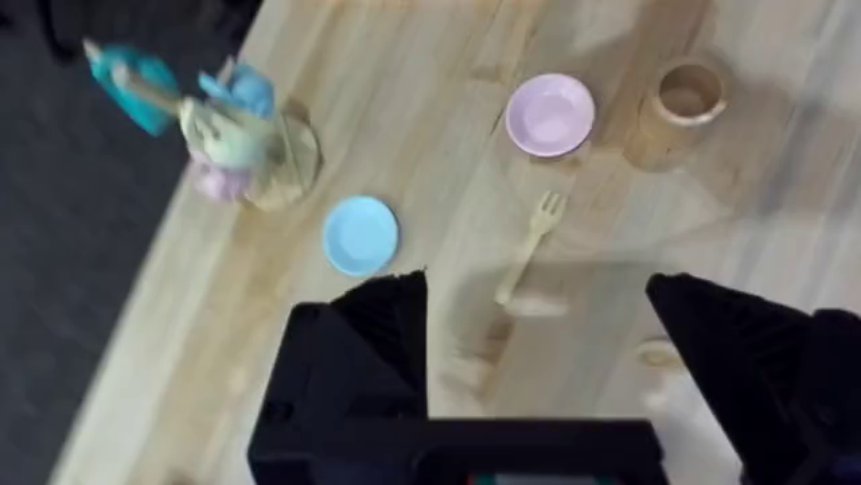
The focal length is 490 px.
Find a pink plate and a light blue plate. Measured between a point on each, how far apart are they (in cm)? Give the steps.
Pink plate: pixel (552, 103), depth ≈ 45.8 cm
Light blue plate: pixel (359, 228), depth ≈ 49.5 cm
Difference in the image plane ≈ 21.8 cm
Depth difference = 49.5 - 45.8 = 3.7 cm
Distance = √(difference in the image plane² + depth difference²) = √(21.8² + 3.7²) = 22.1 cm
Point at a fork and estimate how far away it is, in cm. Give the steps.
Location: (545, 220)
Edges: (496, 302), (558, 195)
Span in the image = √((558 - 496)² + (302 - 195)²) = 124 px
Actual span ≈ 11.3 cm
Distance = focal length · actual span / span in the image = 490 · 11.3 / 124 = 44.7 cm
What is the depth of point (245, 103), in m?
0.424
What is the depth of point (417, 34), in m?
0.511
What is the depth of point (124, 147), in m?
1.732
